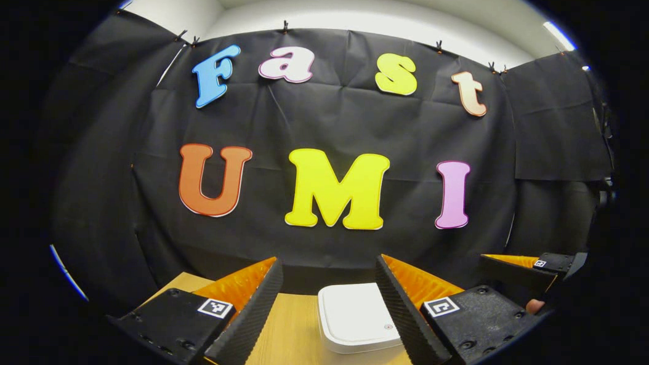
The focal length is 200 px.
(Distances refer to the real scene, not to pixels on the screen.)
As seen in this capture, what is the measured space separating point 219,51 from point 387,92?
0.771m

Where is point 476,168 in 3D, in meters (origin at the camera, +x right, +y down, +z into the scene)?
(0.594, -0.056, 0.608)

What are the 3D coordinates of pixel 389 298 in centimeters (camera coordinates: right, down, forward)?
(3.8, 8.1, 9.6)

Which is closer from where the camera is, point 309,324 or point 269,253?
point 309,324

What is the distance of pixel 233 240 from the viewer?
634 mm

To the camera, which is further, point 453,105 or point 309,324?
point 453,105

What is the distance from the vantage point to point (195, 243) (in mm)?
612

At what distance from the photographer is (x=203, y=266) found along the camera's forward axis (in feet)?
2.045

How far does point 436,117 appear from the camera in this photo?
0.644 m

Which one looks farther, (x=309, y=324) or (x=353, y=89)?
(x=353, y=89)

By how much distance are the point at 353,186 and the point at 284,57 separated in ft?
2.109

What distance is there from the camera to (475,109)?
60.3 centimetres

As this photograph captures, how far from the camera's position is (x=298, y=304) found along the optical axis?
1.975 feet

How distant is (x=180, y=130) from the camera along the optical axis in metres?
0.589

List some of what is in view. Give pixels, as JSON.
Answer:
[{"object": "wooden desktop", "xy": [295, 345]}, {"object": "white garbage bin", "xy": [357, 328]}]

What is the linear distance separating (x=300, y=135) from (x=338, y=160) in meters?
0.163

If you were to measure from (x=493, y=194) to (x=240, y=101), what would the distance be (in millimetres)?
1105

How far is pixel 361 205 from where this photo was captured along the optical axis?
0.669 m
